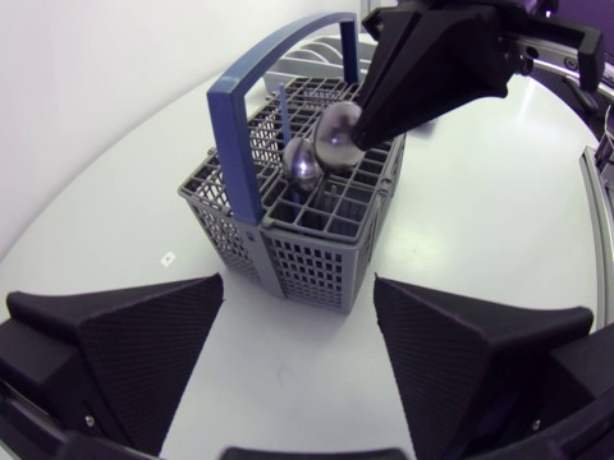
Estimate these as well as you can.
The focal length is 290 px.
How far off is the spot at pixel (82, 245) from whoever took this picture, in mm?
Roughly 342mm

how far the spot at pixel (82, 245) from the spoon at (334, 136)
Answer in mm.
Roughly 418mm

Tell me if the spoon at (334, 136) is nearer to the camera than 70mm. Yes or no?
No

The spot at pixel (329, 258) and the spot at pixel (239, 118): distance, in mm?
Roughly 105mm

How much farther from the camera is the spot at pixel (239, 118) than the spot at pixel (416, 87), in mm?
Roughly 24mm

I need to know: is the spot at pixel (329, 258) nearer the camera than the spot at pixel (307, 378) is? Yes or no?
Yes

